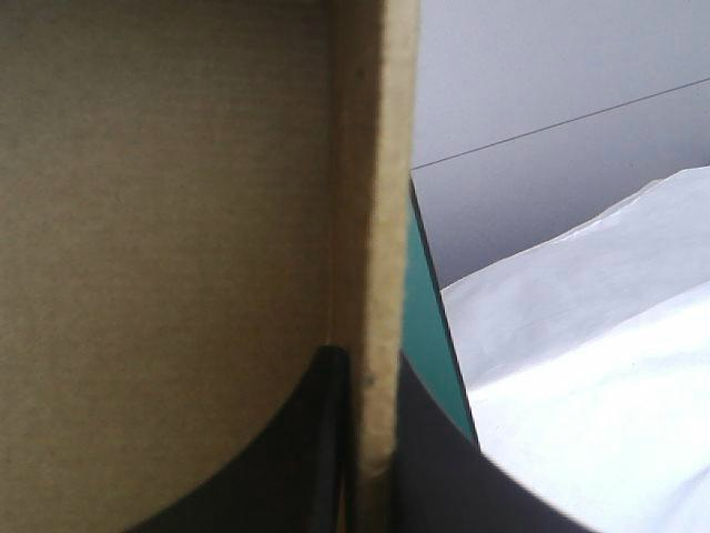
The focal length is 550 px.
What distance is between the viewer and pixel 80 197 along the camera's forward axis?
171 millimetres

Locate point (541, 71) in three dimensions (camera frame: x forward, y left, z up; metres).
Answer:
(0.638, -0.217, 0.195)

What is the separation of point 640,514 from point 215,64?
480 millimetres

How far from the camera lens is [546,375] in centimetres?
45.5

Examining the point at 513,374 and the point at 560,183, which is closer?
the point at 513,374

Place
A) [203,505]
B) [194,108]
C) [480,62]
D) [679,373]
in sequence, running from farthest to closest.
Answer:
[480,62] → [679,373] → [194,108] → [203,505]

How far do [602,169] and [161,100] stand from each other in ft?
2.10

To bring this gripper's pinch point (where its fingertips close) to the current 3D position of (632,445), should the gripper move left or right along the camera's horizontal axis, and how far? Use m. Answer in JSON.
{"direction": "right", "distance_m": 0.226}

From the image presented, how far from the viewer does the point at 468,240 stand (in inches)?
25.90

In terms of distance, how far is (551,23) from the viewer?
0.63 meters

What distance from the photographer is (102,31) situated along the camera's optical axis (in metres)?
0.16

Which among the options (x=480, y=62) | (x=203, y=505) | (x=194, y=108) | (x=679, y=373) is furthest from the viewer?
(x=480, y=62)

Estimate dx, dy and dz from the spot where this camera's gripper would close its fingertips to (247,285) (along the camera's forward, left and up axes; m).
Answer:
(0.057, 0.036, 0.017)

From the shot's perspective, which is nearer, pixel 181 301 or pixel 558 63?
pixel 181 301

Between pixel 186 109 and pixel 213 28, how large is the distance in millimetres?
25

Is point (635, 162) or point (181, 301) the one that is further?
point (635, 162)

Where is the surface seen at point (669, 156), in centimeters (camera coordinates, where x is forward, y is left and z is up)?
(70.6, -40.3, 10.8)

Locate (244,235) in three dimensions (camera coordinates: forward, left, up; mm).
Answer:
(177, 35, 2)

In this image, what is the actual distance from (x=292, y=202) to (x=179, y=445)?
0.09 meters

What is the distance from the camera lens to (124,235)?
0.570 ft

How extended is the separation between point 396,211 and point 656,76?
70.6cm

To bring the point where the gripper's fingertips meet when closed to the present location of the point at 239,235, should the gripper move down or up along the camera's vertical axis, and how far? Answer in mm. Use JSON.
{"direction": "up", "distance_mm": 34}

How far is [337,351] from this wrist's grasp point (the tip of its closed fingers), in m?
0.01

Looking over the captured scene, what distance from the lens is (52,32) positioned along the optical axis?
6.24 inches

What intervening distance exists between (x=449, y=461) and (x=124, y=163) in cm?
13.7

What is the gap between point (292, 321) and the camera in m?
0.18

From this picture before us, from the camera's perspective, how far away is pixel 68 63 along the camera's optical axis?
0.16m
